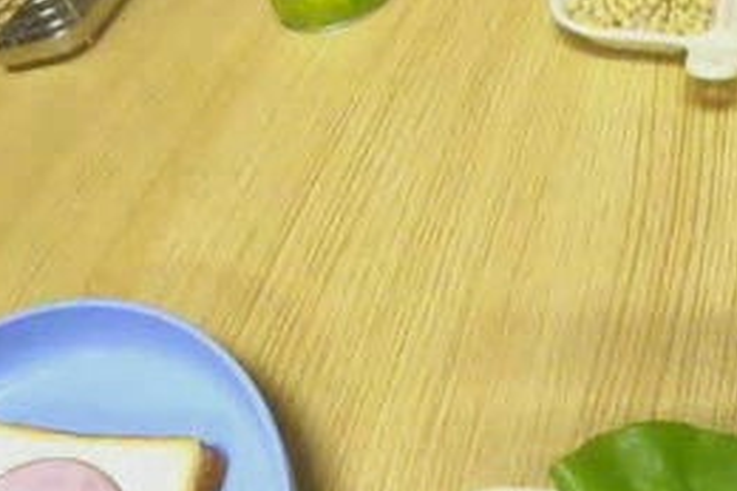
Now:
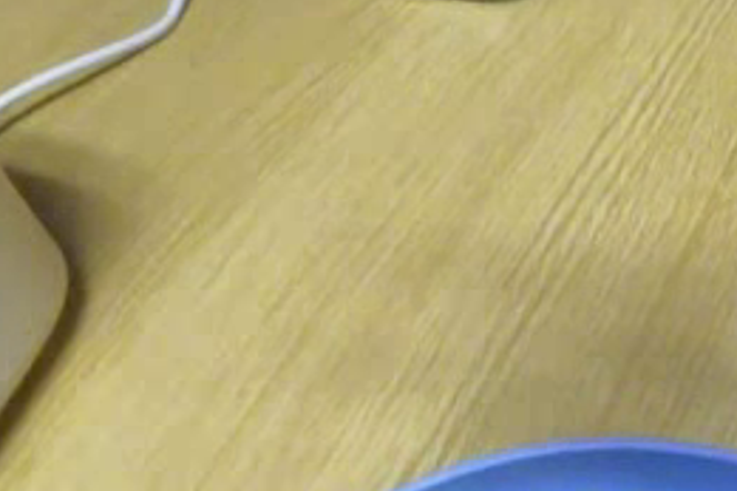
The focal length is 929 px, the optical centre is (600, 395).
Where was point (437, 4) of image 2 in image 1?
[35, 72]
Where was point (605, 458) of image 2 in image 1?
[21, 331]
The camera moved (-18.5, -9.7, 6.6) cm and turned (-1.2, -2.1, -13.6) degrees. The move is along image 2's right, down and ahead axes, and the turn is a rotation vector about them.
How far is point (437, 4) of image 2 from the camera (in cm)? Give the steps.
Match in image 1: (35, 72)
Lens distortion: too large to triangulate
Depth ≈ 38.7 cm
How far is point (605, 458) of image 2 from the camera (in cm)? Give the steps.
Match in image 1: (21, 331)
Lens distortion: too large to triangulate
Depth ≈ 22.6 cm
